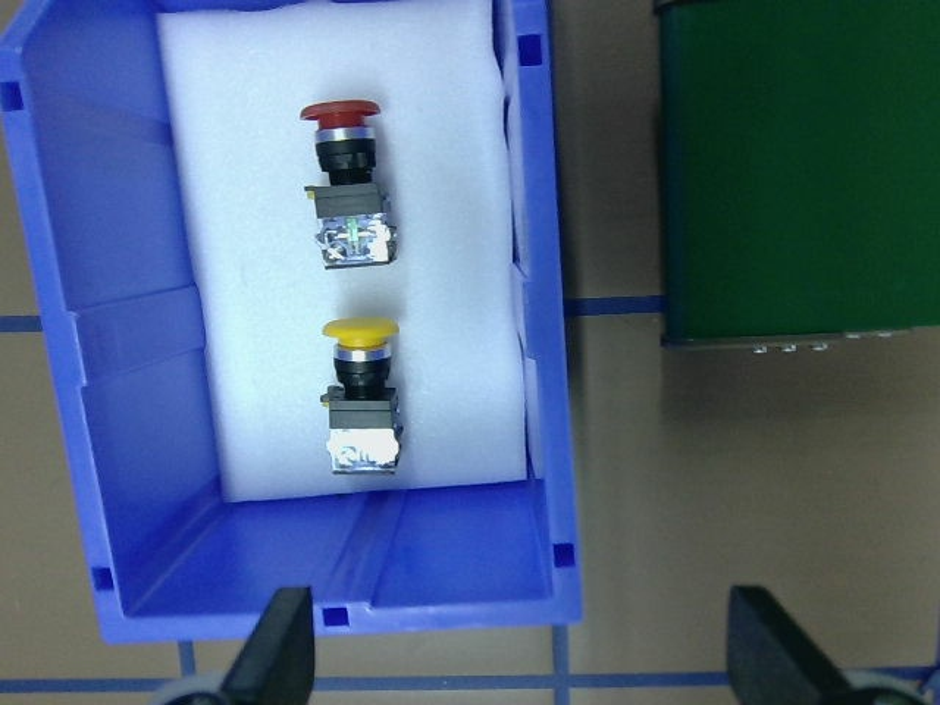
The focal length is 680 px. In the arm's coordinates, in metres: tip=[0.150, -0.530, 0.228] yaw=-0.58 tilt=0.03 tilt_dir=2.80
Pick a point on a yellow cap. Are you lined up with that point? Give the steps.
Yellow cap: pixel (360, 334)
Going straight down, the gripper lands at: (511, 414)
Error right in the image: about -0.075 m
Error up in the image: about 0.048 m
Image right, in the arm's axes = (cos(yaw), sin(yaw)) = (cos(-0.58), sin(-0.58)) = (0.836, -0.548)
Image up, in the arm's axes = (-sin(yaw), cos(yaw)) = (0.548, 0.836)
Move = error right * image right + error up * image up = -0.075 * (0.836, -0.548) + 0.048 * (0.548, 0.836) = (-0.036, 0.081) m
Target = tip + move = (0.150, -0.530) + (-0.036, 0.081) = (0.114, -0.449) m
Distance to move = sqrt((-0.036)^2 + 0.081^2) = 0.089 m
Lined up (within 0.02 m)? 0.089 >= 0.02, so no
